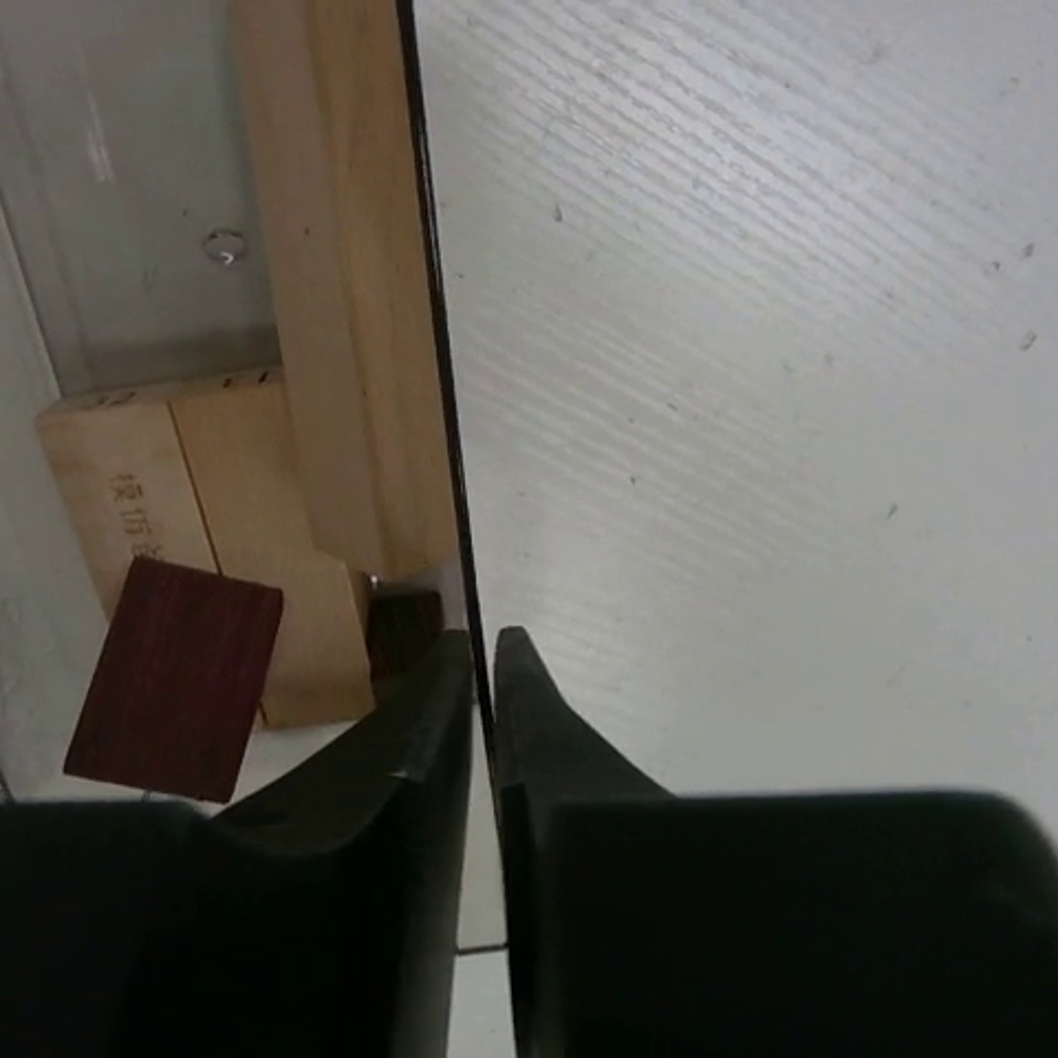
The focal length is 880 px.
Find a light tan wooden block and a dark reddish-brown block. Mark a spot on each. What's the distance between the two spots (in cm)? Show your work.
Light tan wooden block: pixel (322, 60), depth ≈ 11.0 cm
Dark reddish-brown block: pixel (181, 673), depth ≈ 15.4 cm
Offset in the image plane ≈ 9.2 cm
Depth offset = 15.4 - 11.0 = 4.4 cm
Distance = √(offset in the image plane² + depth offset²) = √(9.2² + 4.4²) = 10.2 cm
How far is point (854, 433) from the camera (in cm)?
18.6
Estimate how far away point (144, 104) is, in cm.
14.6
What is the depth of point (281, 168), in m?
0.119
